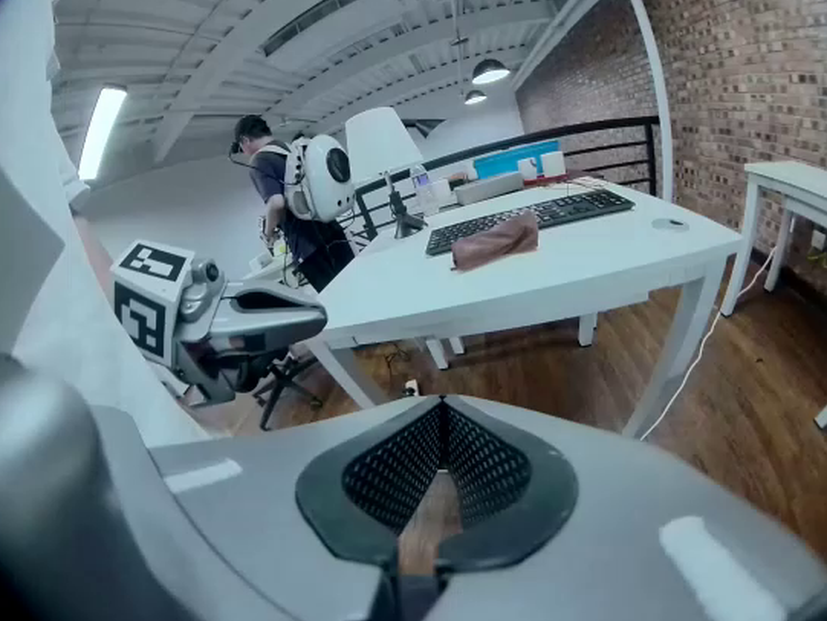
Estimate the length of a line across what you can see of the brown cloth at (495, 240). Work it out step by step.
Real size ≈ 14.3 cm
Endpoints: (452, 254), (537, 228)
Apparent size = √((537 − 452)² + (254 − 228)²) = 89 px
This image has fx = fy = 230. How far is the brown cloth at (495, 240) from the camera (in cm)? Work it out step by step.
Depth = focal length × real size / apparent size = 230 × 14.3 / 89 = 37.0 cm
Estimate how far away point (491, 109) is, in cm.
500.1
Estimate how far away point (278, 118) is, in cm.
344.5
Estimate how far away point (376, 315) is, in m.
0.34
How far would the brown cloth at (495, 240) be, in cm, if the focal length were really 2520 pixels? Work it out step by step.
Depth = focal length × real size / apparent size = 2520 × 14.3 / 89 = 404.9 cm
